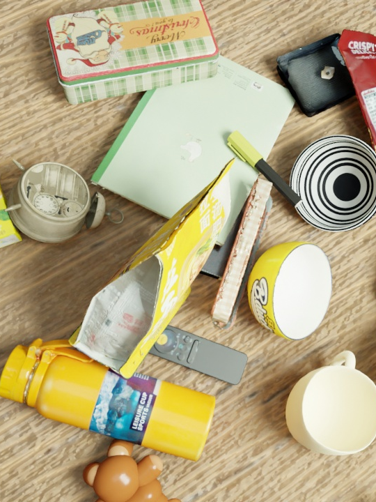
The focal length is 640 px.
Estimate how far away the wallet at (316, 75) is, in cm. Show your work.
Opposite edges: (285, 85), (344, 61)
True size parallel to the image plane ≈ 8.7 cm
Apparent size = √((344 - 285)² + (85 - 61)²) = 64 px
Depth = focal length × true size / apparent size = 640 × 8.7 / 64 = 87.0 cm
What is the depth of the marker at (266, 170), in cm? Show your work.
Opposite edges: (229, 134), (298, 203)
True size parallel to the image plane ≈ 12.3 cm
Apparent size = √((298 - 229)² + (203 - 134)²) = 98 px
Depth = focal length × true size / apparent size = 640 × 12.3 / 98 = 80.3 cm
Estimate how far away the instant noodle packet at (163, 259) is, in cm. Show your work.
Opposite edges: (232, 160), (93, 359)
True size parallel to the image plane ≈ 25.4 cm
Apparent size = √((232 - 93)² + (359 - 160)²) = 243 px
Depth = focal length × true size / apparent size = 640 × 25.4 / 243 = 66.9 cm
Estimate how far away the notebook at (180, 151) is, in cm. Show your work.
Opposite edges: (234, 61), (157, 214)
True size parallel to the image plane ≈ 22.0 cm
Apparent size = √((234 - 157)² + (214 - 61)²) = 171 px
Depth = focal length × true size / apparent size = 640 × 22.0 / 171 = 82.3 cm
